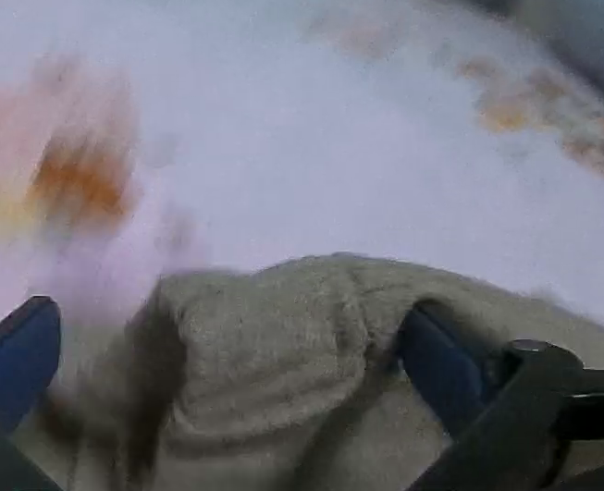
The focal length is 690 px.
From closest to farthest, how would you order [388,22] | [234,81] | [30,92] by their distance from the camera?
[30,92] → [234,81] → [388,22]

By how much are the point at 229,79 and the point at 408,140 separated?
6.67 inches

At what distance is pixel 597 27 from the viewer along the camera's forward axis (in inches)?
50.99

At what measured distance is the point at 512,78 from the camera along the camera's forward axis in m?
1.013

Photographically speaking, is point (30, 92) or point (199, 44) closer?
point (30, 92)

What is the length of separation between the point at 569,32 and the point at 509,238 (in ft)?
3.482

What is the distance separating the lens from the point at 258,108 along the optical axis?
20.50 inches

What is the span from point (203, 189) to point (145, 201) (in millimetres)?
44

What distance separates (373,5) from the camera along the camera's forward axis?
0.975m

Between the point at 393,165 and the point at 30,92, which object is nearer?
the point at 30,92

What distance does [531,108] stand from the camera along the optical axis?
2.964ft

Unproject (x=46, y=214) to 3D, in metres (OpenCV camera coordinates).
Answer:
(-0.124, -0.013, 0.323)

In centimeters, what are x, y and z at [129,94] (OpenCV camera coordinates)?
(-11.7, -10.1, 45.3)

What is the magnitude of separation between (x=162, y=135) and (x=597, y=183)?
0.551m

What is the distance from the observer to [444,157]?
2.000 ft

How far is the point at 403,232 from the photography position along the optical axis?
46.8 centimetres

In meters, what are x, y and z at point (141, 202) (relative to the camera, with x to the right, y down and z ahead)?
(-0.086, -0.022, 0.368)

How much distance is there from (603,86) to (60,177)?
1264mm

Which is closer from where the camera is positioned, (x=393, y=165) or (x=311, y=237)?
(x=311, y=237)

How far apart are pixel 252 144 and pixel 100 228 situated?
16.6 cm

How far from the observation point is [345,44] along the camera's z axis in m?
0.743

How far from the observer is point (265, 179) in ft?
1.461

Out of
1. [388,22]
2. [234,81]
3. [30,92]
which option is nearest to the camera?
[30,92]
